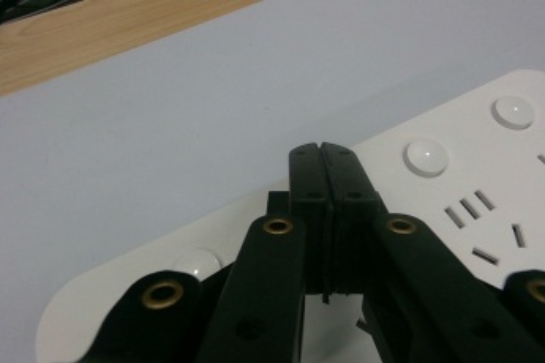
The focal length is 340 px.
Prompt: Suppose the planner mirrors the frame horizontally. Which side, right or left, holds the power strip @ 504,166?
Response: Left

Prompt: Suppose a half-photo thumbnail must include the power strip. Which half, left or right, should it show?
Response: Right

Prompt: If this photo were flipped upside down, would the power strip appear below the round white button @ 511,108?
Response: No

